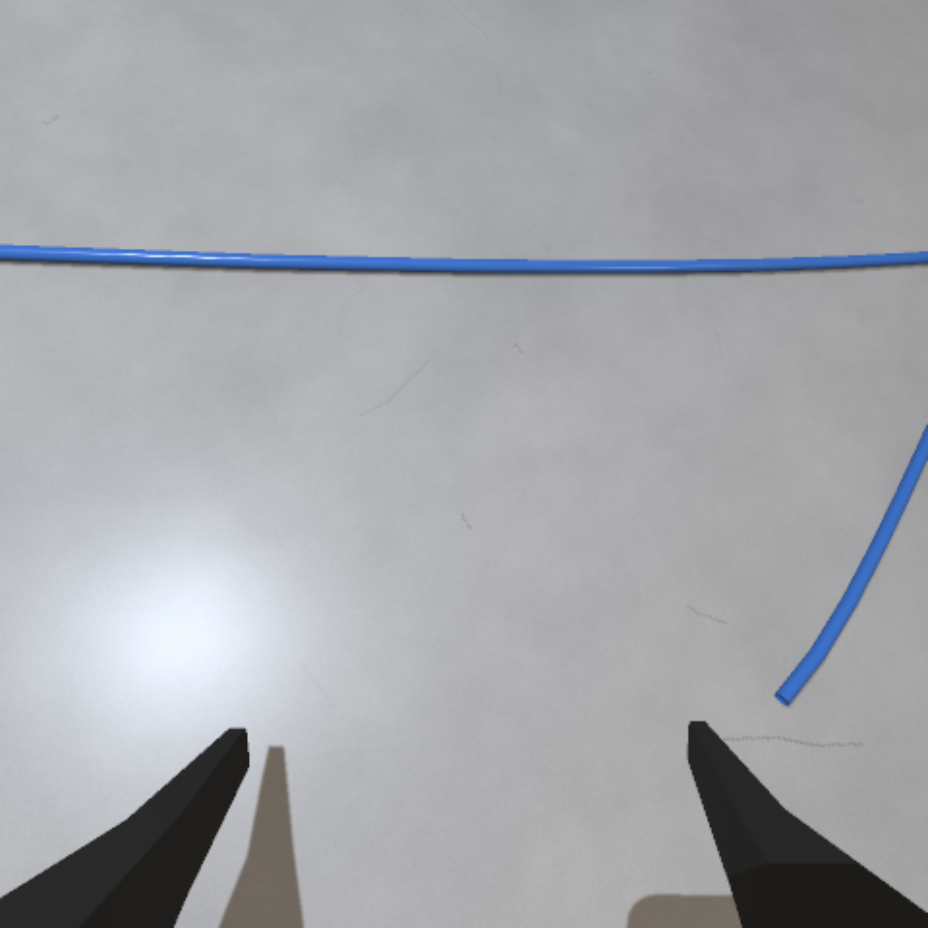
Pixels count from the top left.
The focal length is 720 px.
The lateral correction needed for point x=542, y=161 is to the right.
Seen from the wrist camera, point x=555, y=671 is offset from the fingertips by 2.2 cm to the right.
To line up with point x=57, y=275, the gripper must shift left.
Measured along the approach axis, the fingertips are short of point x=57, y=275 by 8.0 cm.
